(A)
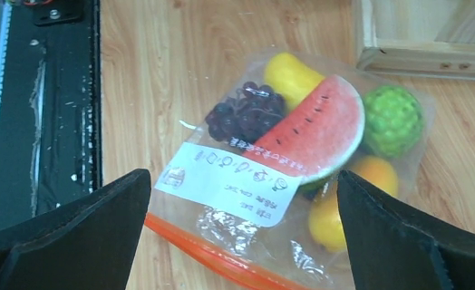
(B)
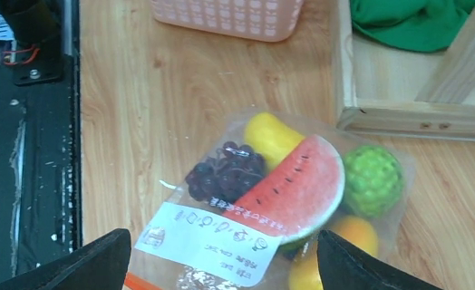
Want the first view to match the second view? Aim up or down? up
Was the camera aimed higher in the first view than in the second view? no
